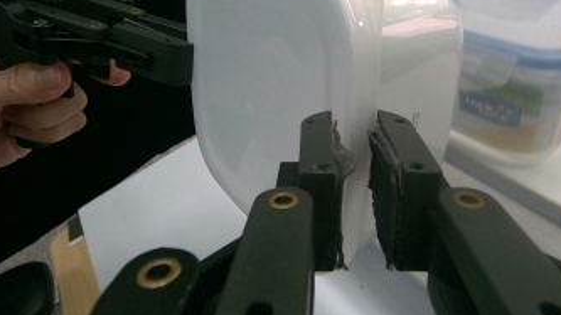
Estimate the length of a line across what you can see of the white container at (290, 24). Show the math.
True span ≈ 13.4 cm
Opposite edges: (193, 97), (449, 115)
Apparent span = √((449 − 193)² + (115 − 97)²) = 257 px
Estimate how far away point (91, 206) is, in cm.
53.0
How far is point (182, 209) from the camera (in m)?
0.487
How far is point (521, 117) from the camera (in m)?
0.167
